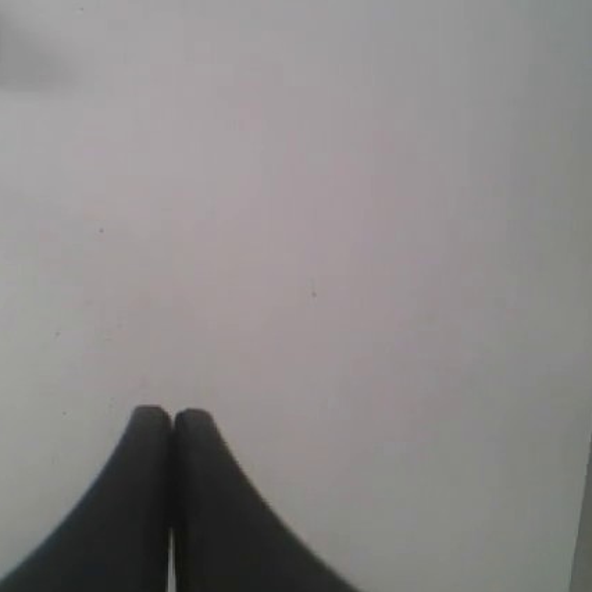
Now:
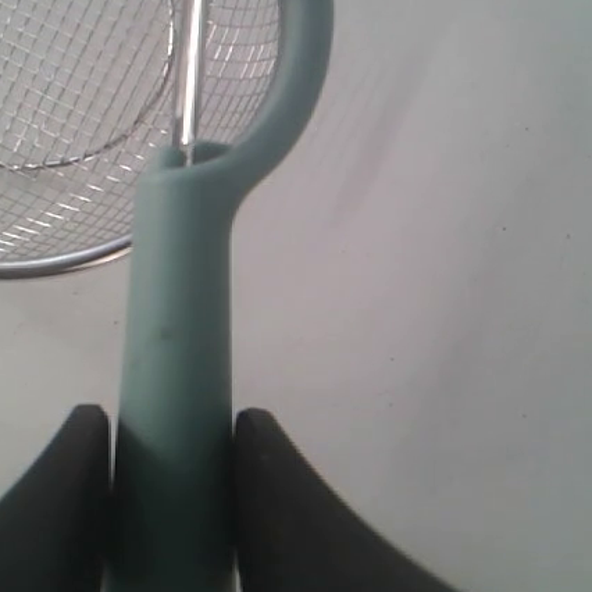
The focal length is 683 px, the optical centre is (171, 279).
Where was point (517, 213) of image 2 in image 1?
[71, 404]
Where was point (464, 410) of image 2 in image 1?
hidden
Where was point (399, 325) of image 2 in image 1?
[11, 517]
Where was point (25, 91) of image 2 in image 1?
out of view
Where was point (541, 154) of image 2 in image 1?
[75, 357]
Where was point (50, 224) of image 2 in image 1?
out of view
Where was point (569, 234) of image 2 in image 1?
[112, 408]
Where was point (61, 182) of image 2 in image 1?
out of view
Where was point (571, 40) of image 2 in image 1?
[71, 267]
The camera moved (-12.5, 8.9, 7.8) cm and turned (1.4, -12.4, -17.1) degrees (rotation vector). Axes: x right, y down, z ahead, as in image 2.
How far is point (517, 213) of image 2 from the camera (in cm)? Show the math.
Same point in image 1: (71, 404)
Lens distortion: small
Corrected for the turn = (71, 404) rotated by (-1.4, 12.4, 17.1) degrees = (183, 406)
Shift in x = 183 − 517 = -334 px
Pixels from centre = 183 − 171 = 12 px
Depth = (focal length × move right − pixels from centre × move ahead) / shift = (683 × (-12.5) − 12 × 7.8) / (-334) = (-8537.5 − 93.6) / (-334) = -8631.1 / (-334) = 25.8 cm
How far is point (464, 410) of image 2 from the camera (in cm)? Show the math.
Same point in image 1: hidden, so can't triangulate
Depth by eye ≈ 26.2 cm
